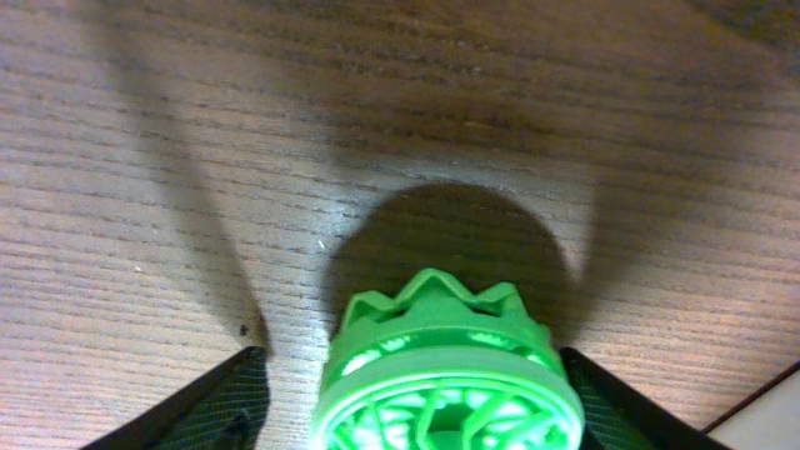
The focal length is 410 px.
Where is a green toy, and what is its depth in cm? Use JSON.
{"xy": [445, 379], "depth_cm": 6.2}
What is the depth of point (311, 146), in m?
0.066
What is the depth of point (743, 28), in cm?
5.6
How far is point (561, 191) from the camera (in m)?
0.071
